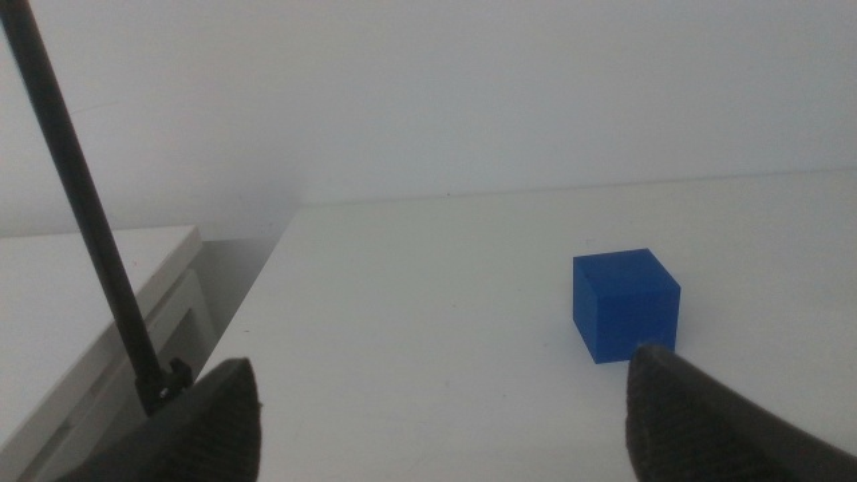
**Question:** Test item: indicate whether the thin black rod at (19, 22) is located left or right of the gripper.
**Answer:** left

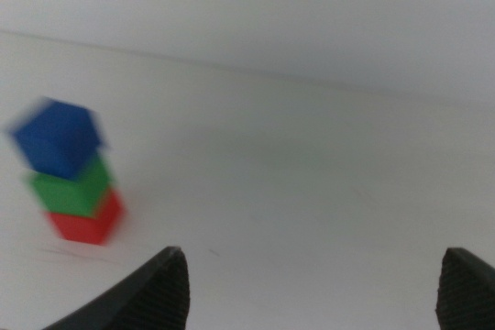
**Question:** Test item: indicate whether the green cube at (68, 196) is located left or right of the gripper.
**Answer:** left

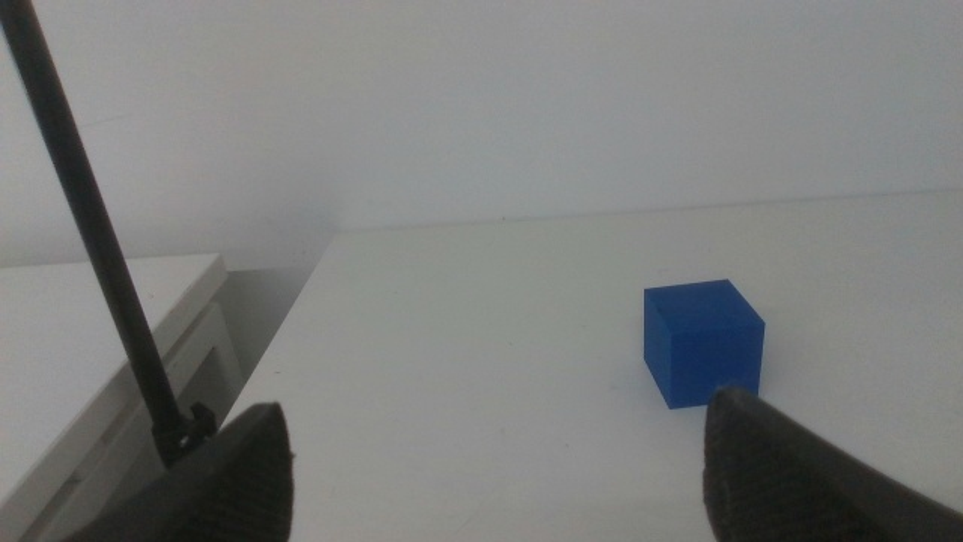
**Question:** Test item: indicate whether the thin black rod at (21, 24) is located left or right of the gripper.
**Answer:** left

